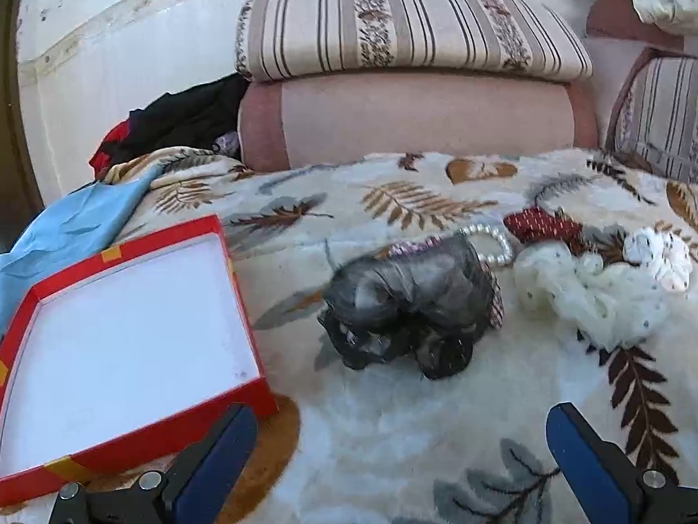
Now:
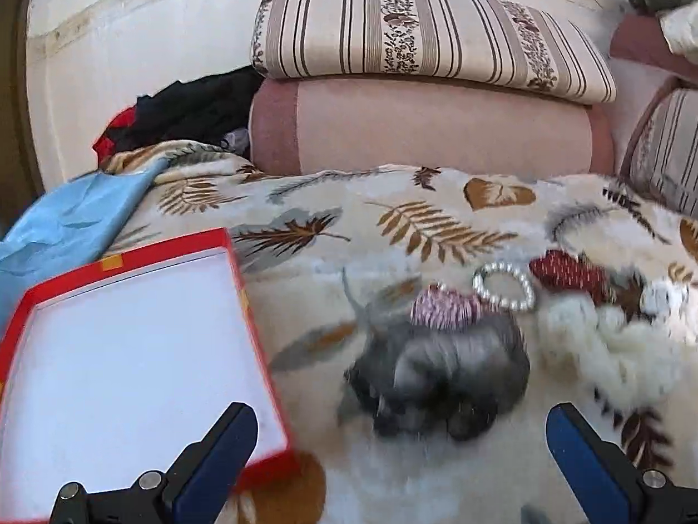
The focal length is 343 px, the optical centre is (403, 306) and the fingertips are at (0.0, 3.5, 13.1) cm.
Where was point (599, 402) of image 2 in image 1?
[583, 342]
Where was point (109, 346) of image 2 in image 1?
[108, 325]
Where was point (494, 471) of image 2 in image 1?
[471, 408]
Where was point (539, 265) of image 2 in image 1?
[512, 219]
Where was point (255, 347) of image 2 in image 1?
[240, 311]
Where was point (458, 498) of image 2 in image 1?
[434, 433]
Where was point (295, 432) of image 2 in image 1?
[274, 380]
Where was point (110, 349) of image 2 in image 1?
[109, 327]
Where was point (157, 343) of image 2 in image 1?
[152, 317]
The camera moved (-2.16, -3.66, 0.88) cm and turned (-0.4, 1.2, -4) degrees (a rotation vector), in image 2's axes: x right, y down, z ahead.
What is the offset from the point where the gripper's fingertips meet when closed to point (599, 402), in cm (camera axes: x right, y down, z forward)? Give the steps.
Same point in image 1: (583, 342)
Lens distortion: too large to triangulate
Depth by eye ≈ 21.0 cm
Right of the camera ≈ 14.1 cm
Down from the camera ≈ 6.9 cm
From the fingertips = (right, down, depth) - fingertips = (14.1, 6.9, 21.0) - (0.0, 3.5, 13.1) = (14.1, 3.4, 7.9) cm
If I closed now, would that point be between the fingertips? no
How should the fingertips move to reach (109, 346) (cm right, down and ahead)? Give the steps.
Same point in image 1: (108, 325)
Lens distortion: too large to triangulate
Depth by eye ≈ 19.9 cm
Right of the camera ≈ -23.7 cm
Down from the camera ≈ 3.2 cm
From the fingertips = (right, down, depth) - fingertips = (-23.7, 3.2, 19.9) - (0.0, 3.5, 13.1) = (-23.7, -0.3, 6.8) cm
If I closed now, would that point be between the fingertips? no
